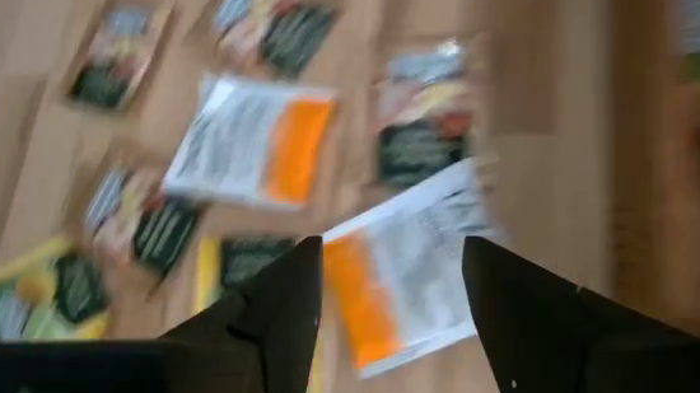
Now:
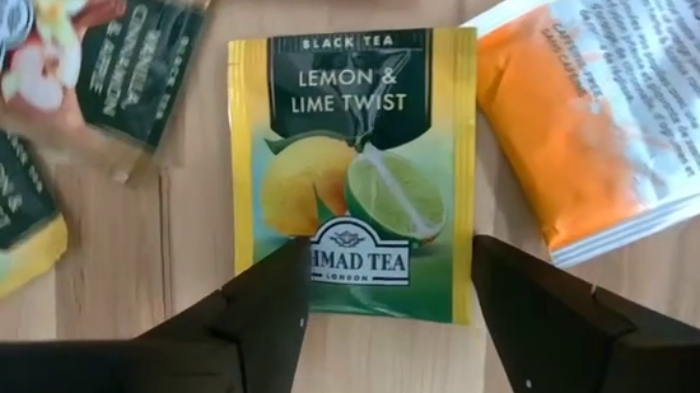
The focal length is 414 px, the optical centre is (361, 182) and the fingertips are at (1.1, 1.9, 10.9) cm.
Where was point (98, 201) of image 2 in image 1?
[129, 307]
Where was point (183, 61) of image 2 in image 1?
[186, 236]
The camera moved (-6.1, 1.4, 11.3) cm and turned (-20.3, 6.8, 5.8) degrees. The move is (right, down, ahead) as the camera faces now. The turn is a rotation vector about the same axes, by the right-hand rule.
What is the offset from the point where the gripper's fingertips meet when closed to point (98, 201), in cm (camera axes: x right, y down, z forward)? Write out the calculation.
Match in image 1: (129, 307)
Lens distortion: too large to triangulate
Depth ≈ 9.9 cm
Right of the camera = (x - centre x) * depth / focal length = (98 - 361) * 9.9 / 414 = -6.3 cm
Down from the camera = (y - centre y) * depth / focal length = (201 - 182) * 9.9 / 414 = 0.5 cm
From the fingertips = (right, down, depth) - fingertips = (-6.3, 0.5, 9.9) - (1.1, 1.9, 10.9) = (-7.4, -1.4, -1.0) cm
Would the fingertips close on that exact spot? no
